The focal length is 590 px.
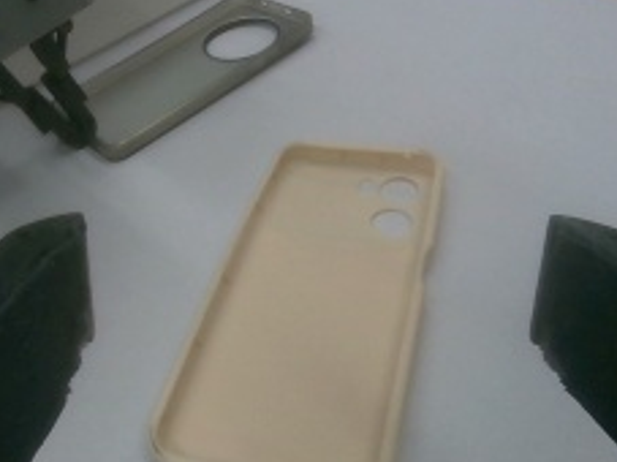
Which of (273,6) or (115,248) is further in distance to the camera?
(273,6)

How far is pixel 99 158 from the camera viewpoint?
31.8 cm

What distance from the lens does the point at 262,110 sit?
33.4 centimetres

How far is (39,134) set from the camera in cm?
34.0

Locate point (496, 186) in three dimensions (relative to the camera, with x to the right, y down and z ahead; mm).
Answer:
(84, -21, 274)

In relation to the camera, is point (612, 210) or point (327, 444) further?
point (612, 210)

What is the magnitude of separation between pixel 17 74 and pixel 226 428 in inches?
11.04

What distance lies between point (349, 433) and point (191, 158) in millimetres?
170

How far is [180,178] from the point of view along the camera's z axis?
0.30 meters

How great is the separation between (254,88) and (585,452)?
25.0 cm

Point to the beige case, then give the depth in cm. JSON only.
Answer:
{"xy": [311, 319], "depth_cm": 23.3}

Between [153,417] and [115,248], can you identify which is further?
[115,248]

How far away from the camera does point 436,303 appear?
23.4 centimetres

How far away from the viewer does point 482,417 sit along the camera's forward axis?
20.1 cm

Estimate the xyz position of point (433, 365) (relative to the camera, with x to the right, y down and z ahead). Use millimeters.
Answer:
(44, 48, 216)

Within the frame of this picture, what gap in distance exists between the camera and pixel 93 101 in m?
0.36

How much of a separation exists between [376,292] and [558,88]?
16.6 cm

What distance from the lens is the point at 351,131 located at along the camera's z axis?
1.022 ft

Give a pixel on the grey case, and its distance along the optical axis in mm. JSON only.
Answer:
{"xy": [205, 72], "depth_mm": 367}
